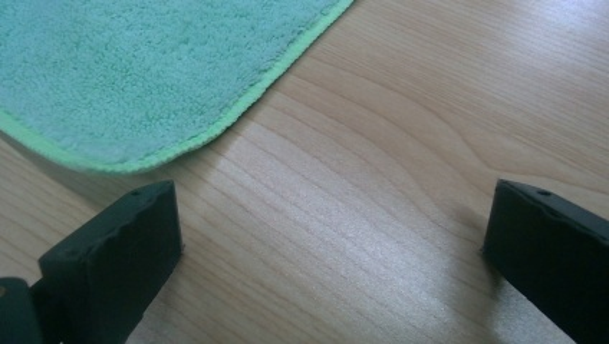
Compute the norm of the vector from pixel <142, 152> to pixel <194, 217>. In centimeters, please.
About 3.3 centimeters, straight-line.
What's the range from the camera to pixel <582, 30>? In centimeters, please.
Approximately 13.6 centimeters.
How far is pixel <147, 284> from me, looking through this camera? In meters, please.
Depth: 0.069 meters.
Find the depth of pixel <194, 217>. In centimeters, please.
Close to 10.4 centimeters.
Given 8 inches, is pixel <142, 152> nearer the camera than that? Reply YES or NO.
YES
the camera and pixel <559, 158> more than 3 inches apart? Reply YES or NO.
YES
